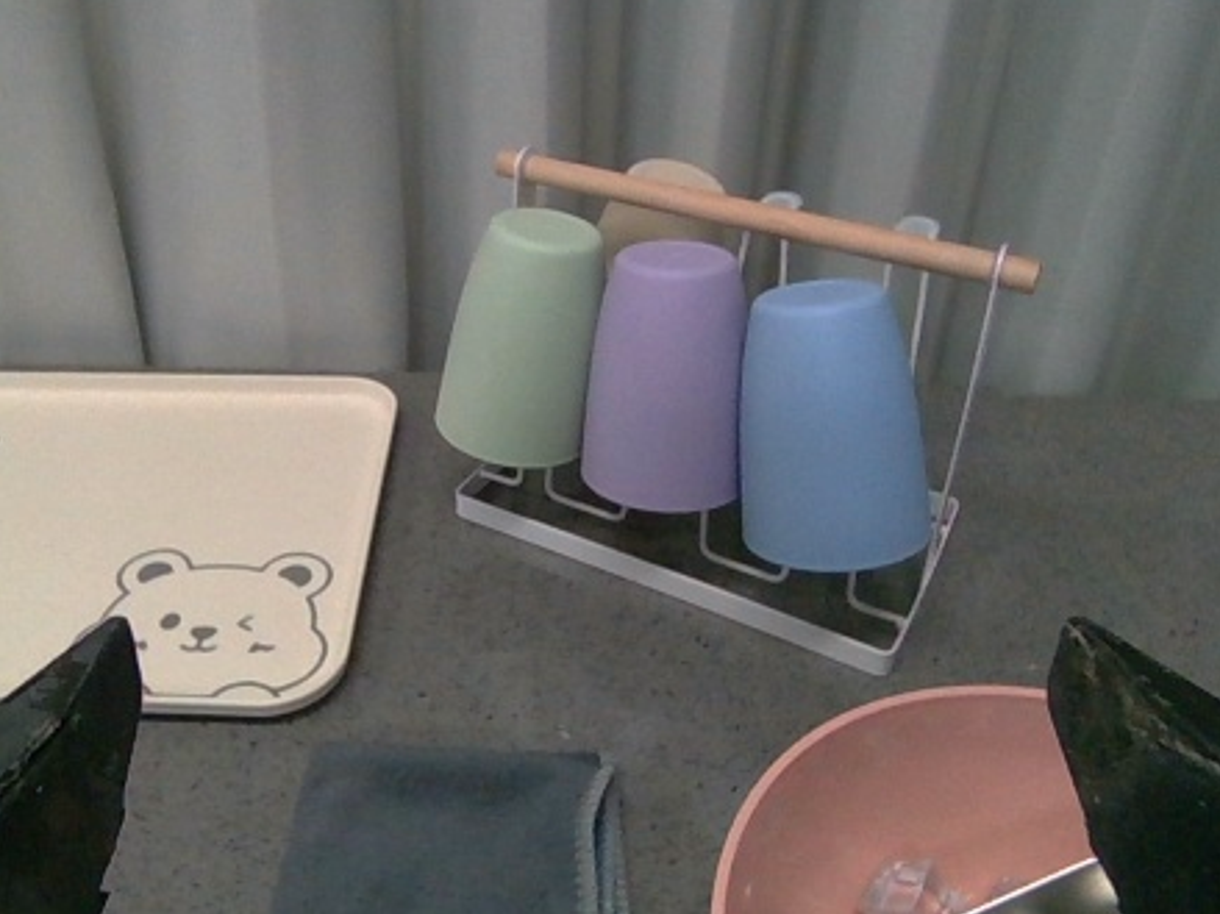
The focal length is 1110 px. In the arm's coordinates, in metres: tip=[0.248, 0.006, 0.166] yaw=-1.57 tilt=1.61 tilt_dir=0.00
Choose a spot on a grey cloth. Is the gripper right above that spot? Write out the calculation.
Grey cloth: at (440, 901)
Where the gripper would land: below the image
Error right in the image ≈ -0.029 m
Error up in the image ≈ 0.179 m
Image right, in the arm's axes = (cos(yaw), sin(yaw)) = (cos(-1.57), sin(-1.57)) = (0.001, -1.000)
Image up, in the arm's axes = (-sin(yaw), cos(yaw)) = (1.000, 0.001)
Move = error right * image right + error up * image up = -0.029 * (0.001, -1.000) + 0.179 * (1.000, 0.001) = (0.179, 0.029) m
Target = tip + move = (0.248, 0.006) + (0.179, 0.029) = (0.427, 0.035) m
Length of the move = sqrt(0.179^2 + 0.029^2) = 0.181 m
Lined up (within 0.02 m)? 0.181 >= 0.02, so no
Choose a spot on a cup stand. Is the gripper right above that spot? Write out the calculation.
Cup stand: at (704, 590)
Where the gripper would land: below the image
Error right in the image ≈ 0.091 m
Error up in the image ≈ 0.346 m
Image right, in the arm's axes = (cos(yaw), sin(yaw)) = (cos(-1.57), sin(-1.57)) = (0.001, -1.000)
Image up, in the arm's axes = (-sin(yaw), cos(yaw)) = (1.000, 0.001)
Move = error right * image right + error up * image up = 0.091 * (0.001, -1.000) + 0.346 * (1.000, 0.001) = (0.346, -0.091) m
Target = tip + move = (0.248, 0.006) + (0.346, -0.091) = (0.594, -0.085) m
Length of the move = sqrt(0.346^2 + (-0.091)^2) = 0.358 m
Lined up (within 0.02 m)? 0.358 >= 0.02, so no
